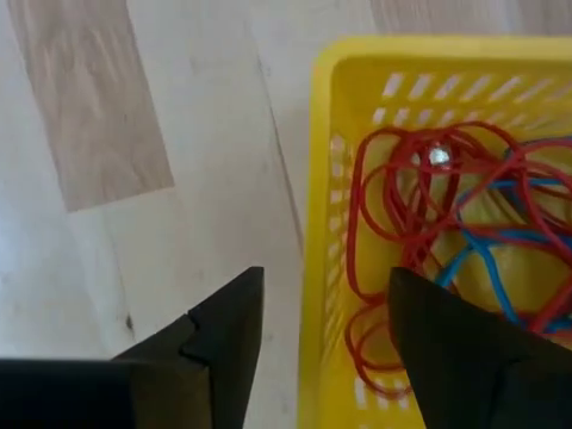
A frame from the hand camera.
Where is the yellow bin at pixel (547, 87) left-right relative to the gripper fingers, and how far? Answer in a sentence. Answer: The left/right displacement of the yellow bin at pixel (547, 87) relative to the tool tip is 5.4 centimetres right.
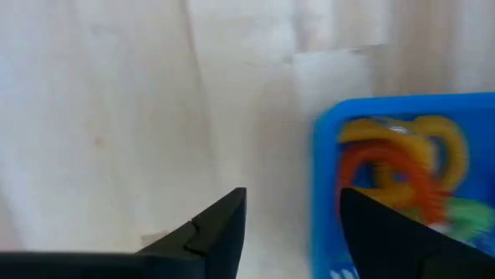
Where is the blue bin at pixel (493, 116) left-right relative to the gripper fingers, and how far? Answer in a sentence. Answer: The left/right displacement of the blue bin at pixel (493, 116) relative to the tool tip is 10.9 centimetres right.
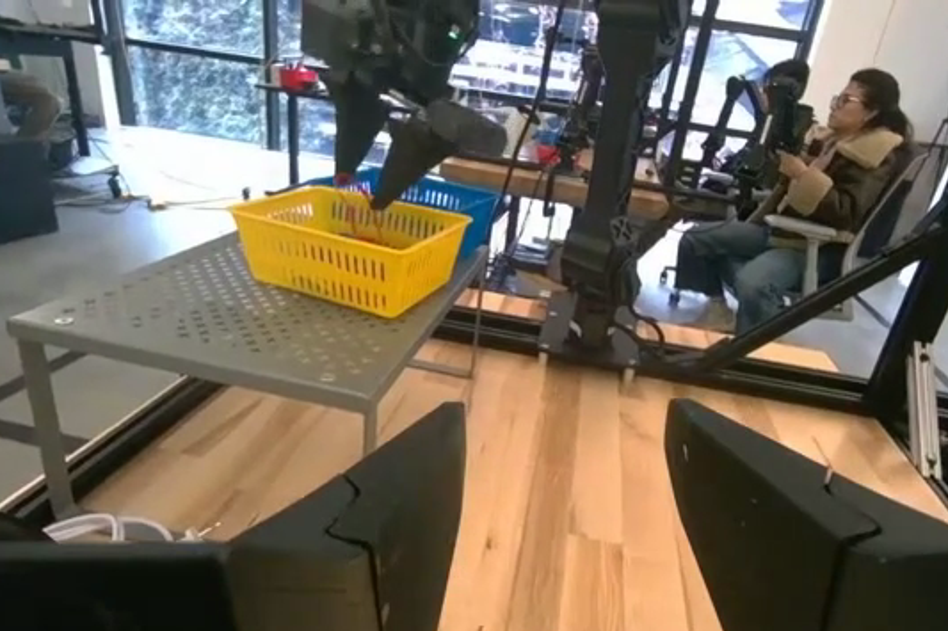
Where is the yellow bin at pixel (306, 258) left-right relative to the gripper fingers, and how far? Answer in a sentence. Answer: The left/right displacement of the yellow bin at pixel (306, 258) relative to the tool tip is 16.5 centimetres left.
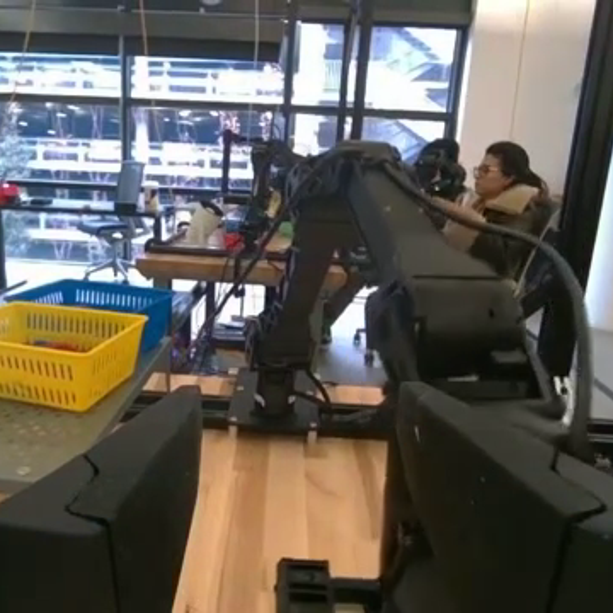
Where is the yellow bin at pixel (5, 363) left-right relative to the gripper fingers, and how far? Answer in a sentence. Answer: The left/right displacement of the yellow bin at pixel (5, 363) relative to the tool tip is 21.9 centimetres left.
